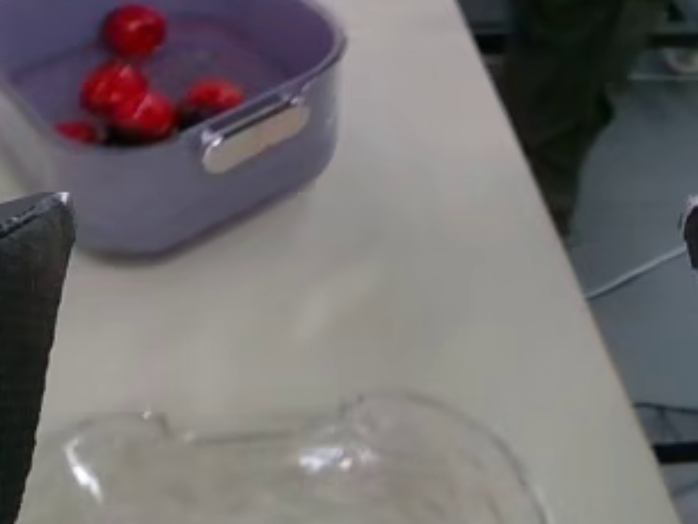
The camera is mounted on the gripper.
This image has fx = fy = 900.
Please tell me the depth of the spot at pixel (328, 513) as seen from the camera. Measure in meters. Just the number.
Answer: 0.326
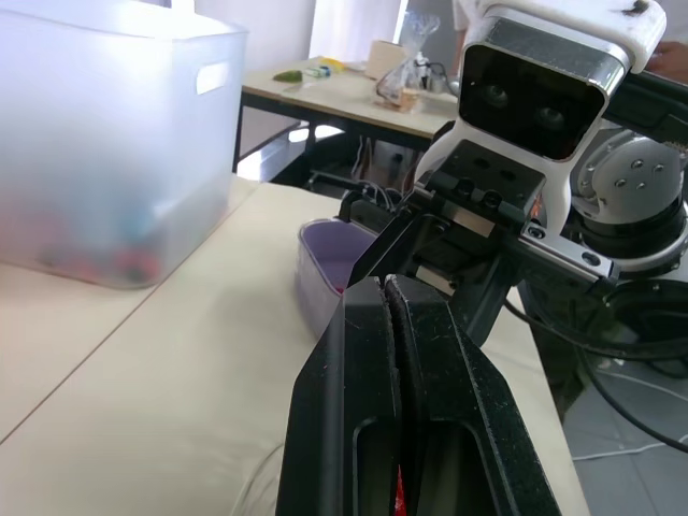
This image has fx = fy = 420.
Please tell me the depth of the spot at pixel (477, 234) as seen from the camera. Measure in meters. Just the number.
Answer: 0.149
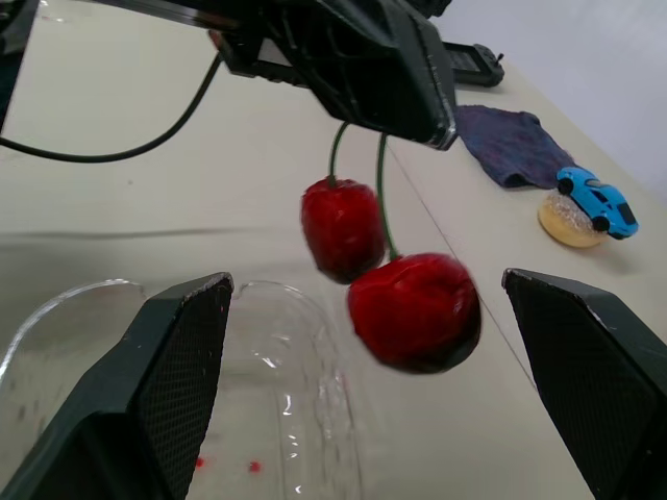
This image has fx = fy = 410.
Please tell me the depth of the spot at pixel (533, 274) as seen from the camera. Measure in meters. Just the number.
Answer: 0.094
